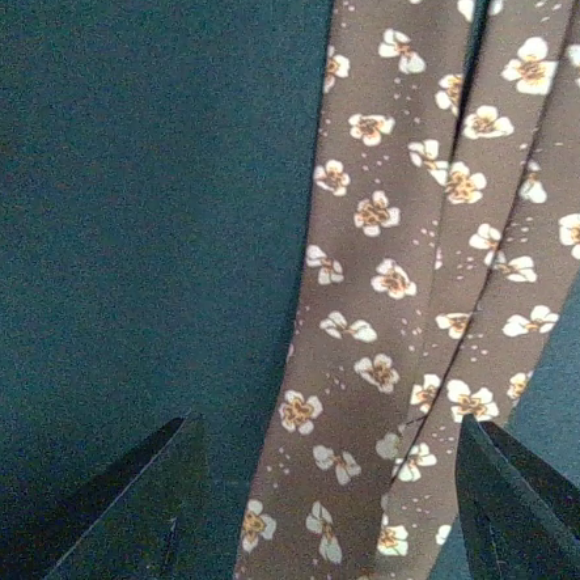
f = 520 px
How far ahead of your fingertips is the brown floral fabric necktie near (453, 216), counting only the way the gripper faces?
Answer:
about 4.7 cm
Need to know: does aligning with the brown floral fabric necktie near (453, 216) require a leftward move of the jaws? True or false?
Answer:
false
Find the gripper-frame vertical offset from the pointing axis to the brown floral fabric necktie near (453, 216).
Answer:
up by 2.9 cm
